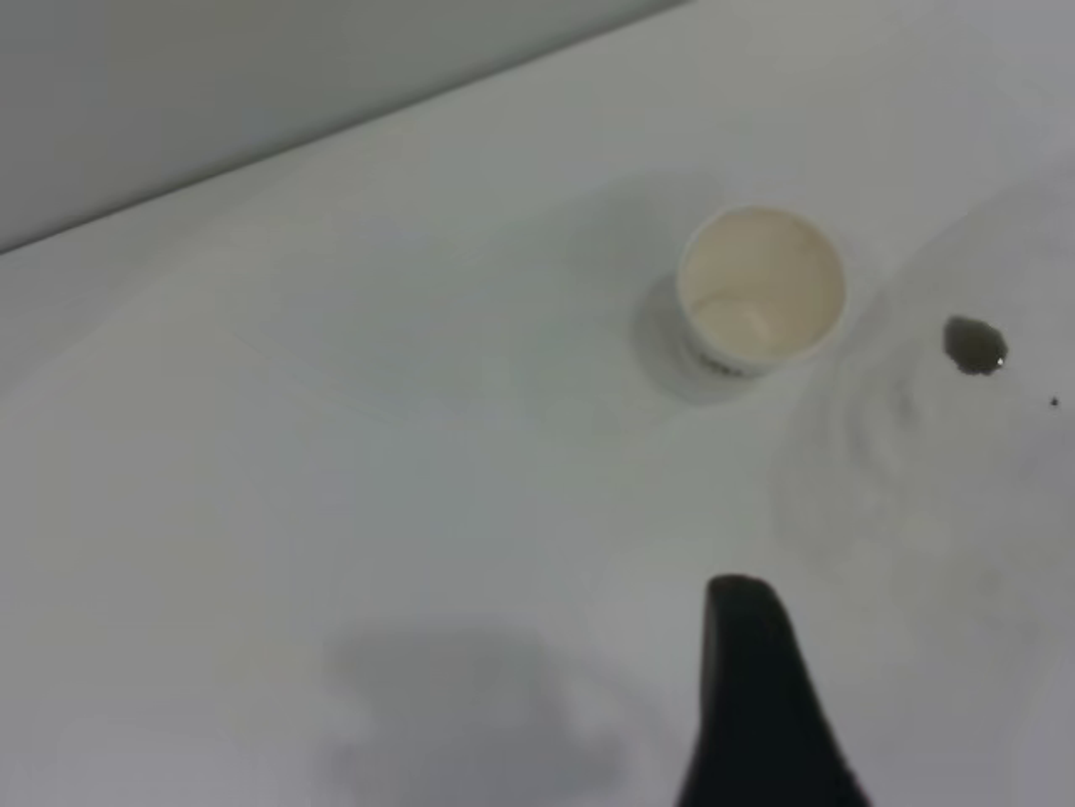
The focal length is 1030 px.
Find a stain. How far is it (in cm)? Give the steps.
Pixel: (976, 345)
Edge pixels: (944, 345), (1006, 345)
Size in pixels = 1006 - 944 = 62 px
Actual size ≈ 3.9 cm
Distance from the camera = focal length · actual size / size in pixels = 1030 · 3.9 / 62 = 64.8 cm
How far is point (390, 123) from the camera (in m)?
0.696
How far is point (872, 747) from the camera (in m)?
0.607
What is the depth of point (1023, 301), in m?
0.664
